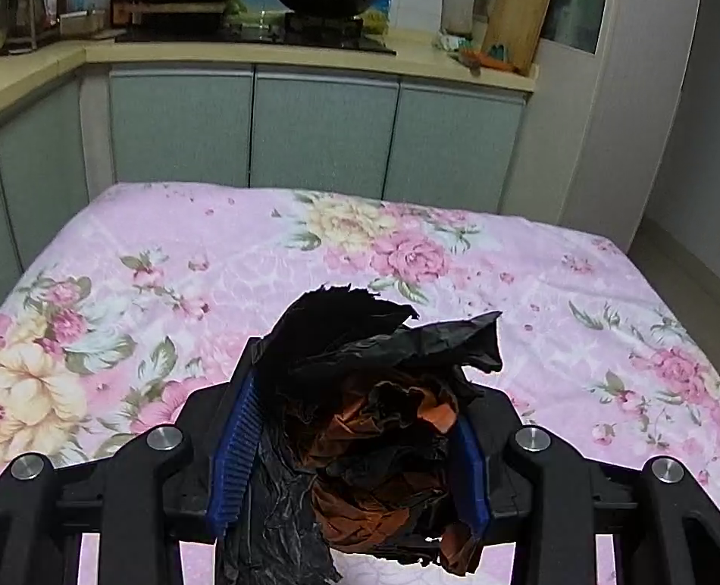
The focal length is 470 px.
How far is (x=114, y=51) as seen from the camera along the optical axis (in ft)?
2.90

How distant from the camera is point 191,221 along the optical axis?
0.44 meters

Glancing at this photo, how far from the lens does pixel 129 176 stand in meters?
1.08

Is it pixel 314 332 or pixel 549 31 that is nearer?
pixel 314 332

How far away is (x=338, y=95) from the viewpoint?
3.514 feet

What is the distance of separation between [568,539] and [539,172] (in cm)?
124.6

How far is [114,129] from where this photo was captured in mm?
998

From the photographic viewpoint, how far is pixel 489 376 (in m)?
0.34

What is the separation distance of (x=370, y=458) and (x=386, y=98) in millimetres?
1129

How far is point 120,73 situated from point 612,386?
1.14m

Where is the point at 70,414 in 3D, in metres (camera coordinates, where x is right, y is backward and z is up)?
(-0.184, -0.254, -0.085)

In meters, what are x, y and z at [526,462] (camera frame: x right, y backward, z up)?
(0.029, -0.074, -0.030)

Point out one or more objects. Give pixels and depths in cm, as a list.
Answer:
- floral cloth [208,280]: 38.3 cm

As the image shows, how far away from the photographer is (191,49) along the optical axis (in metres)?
0.93

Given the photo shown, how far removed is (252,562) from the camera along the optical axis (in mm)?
82

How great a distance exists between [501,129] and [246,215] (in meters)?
0.98

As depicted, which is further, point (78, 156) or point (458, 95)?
point (458, 95)

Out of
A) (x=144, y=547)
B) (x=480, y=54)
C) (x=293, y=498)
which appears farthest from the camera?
(x=480, y=54)
